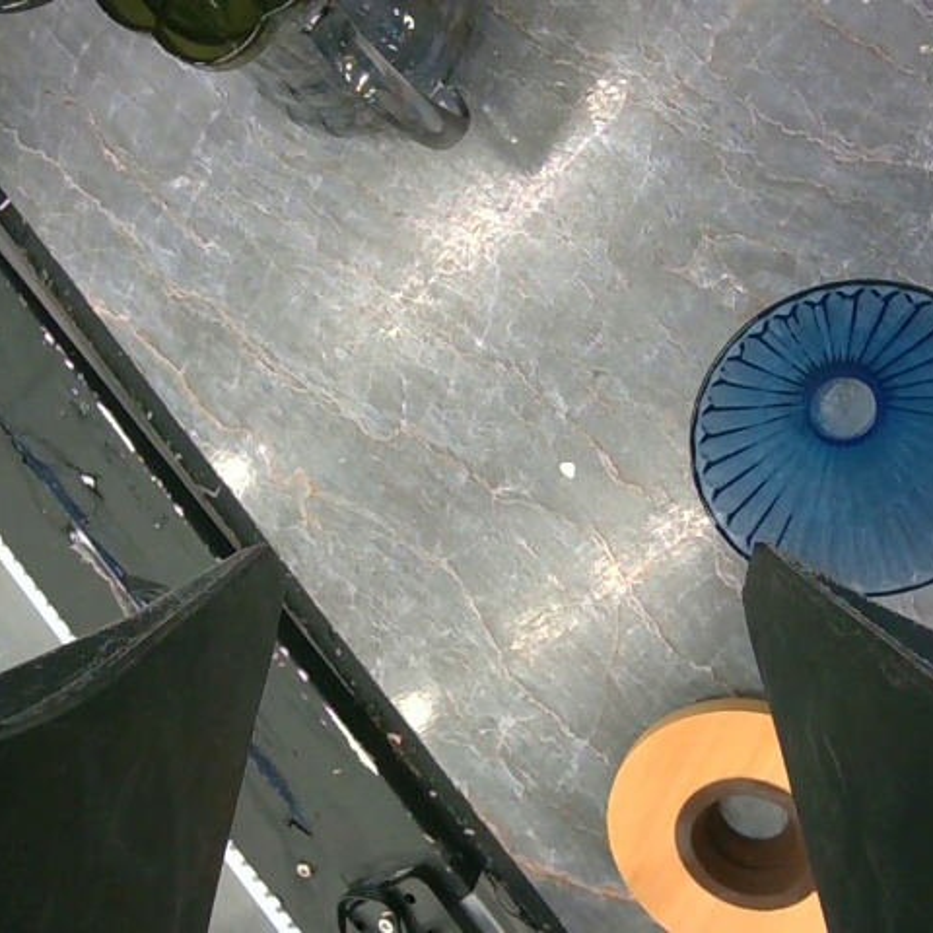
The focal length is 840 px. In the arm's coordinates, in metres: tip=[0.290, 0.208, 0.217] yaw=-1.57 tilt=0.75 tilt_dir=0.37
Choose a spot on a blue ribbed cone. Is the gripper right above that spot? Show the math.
Blue ribbed cone: pixel (865, 407)
Spot straight below the gripper: (671, 416)
Error right in the image: about 0.073 m
Error up in the image: about 0.007 m
Image right, in the arm's axes = (cos(yaw), sin(yaw)) = (cos(-1.57), sin(-1.57)) = (0.001, -1.000)
Image up, in the arm's axes = (-sin(yaw), cos(yaw)) = (1.000, 0.001)
Move = error right * image right + error up * image up = 0.073 * (0.001, -1.000) + 0.007 * (1.000, 0.001) = (0.007, -0.073) m
New position = tip + move = (0.290, 0.208) + (0.007, -0.073) = (0.297, 0.135) m
Length of the move = sqrt(0.007^2 + (-0.073)^2) = 0.073 m
Lined up (within 0.02 m)? 0.073 >= 0.02, so no
